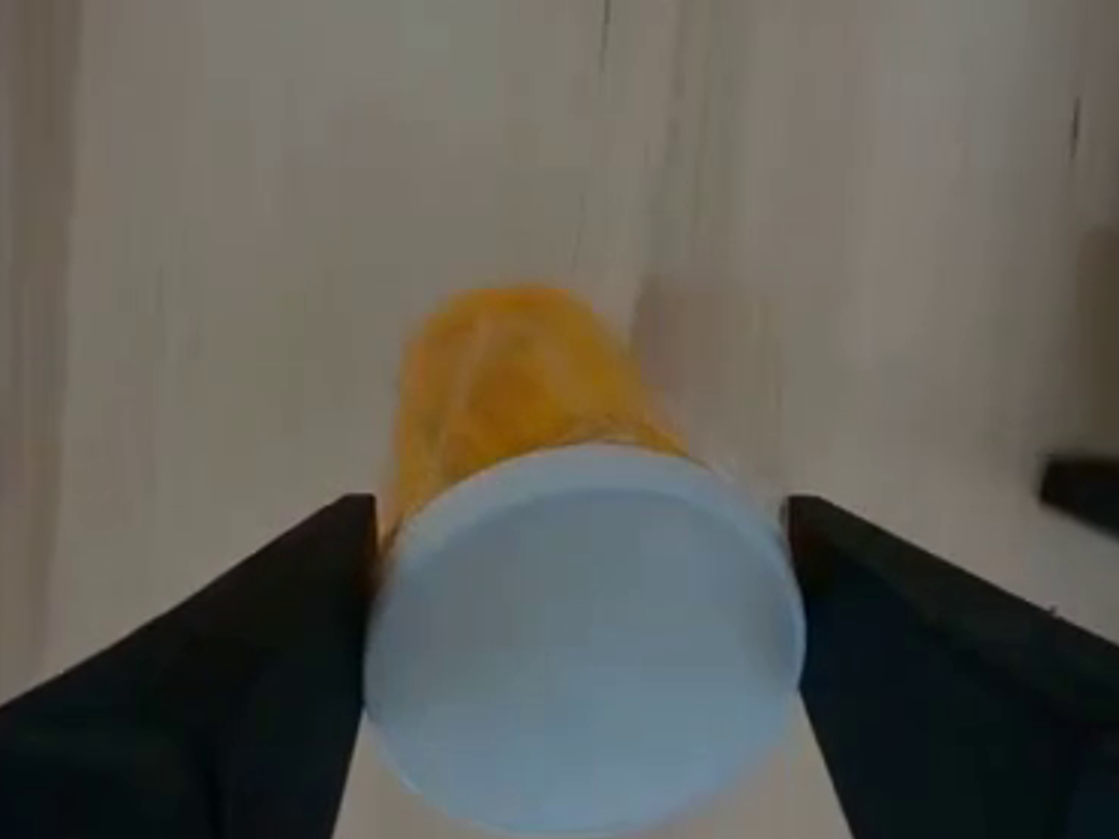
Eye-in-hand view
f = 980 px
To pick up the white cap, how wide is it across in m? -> The physical width of the white cap comes out to 0.042 metres.
